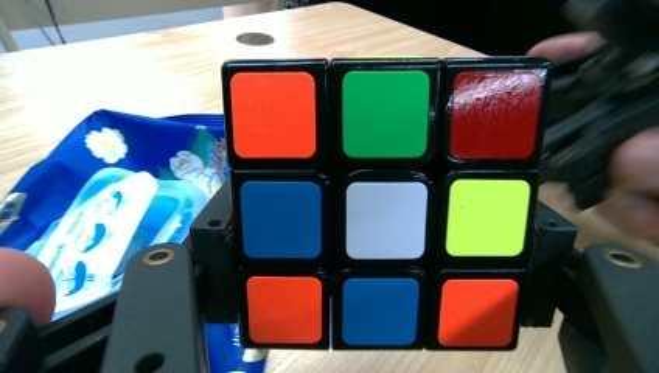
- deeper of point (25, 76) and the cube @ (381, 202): point (25, 76)
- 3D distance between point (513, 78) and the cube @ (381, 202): 34 mm
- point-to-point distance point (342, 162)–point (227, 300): 41 mm
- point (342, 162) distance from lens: 68 mm
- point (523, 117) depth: 64 mm
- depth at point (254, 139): 68 mm
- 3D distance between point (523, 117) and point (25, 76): 405 mm
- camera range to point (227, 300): 77 mm
